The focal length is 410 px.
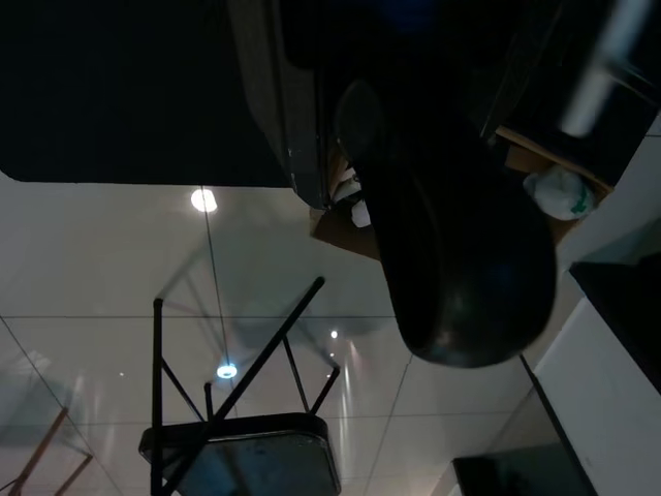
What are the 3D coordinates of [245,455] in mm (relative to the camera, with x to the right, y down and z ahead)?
(-165, 371, 772)

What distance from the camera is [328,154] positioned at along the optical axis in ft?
0.25

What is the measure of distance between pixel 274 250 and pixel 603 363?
2.527 ft

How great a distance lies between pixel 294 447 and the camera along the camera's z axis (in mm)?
767

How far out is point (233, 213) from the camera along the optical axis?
83.7cm

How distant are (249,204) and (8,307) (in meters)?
0.65

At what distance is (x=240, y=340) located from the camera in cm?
109.2

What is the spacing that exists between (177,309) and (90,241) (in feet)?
0.83

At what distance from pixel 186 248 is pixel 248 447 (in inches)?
16.77

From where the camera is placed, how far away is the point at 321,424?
78.6 centimetres

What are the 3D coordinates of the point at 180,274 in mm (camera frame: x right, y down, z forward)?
(-347, 35, 933)

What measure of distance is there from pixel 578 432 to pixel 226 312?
0.90 metres

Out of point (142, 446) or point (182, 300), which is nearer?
point (142, 446)

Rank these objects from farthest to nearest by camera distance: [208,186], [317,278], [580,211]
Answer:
[317,278] > [208,186] > [580,211]

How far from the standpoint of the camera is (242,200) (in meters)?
0.82

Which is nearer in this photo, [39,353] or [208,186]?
[208,186]

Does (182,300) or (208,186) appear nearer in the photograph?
(208,186)

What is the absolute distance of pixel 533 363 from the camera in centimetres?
113.9

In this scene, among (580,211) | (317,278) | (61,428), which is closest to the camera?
(580,211)

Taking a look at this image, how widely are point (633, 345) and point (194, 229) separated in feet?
3.06

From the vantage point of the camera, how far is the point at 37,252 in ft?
2.85

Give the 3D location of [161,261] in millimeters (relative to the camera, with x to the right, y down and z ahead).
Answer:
(-379, 7, 906)

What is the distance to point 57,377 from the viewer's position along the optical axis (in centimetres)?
114.3
